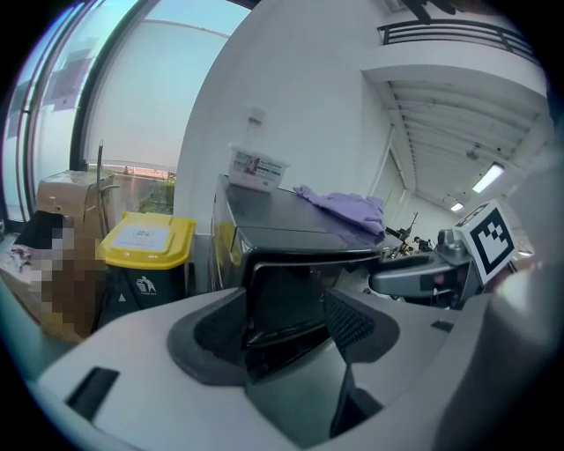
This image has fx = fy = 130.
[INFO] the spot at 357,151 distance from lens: 1.313 meters
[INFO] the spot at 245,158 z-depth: 0.288 meters
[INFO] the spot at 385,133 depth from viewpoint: 1.511 meters
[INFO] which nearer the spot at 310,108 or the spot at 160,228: the spot at 160,228
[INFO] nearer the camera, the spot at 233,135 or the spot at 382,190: the spot at 233,135
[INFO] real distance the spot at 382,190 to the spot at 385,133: 1.420 meters
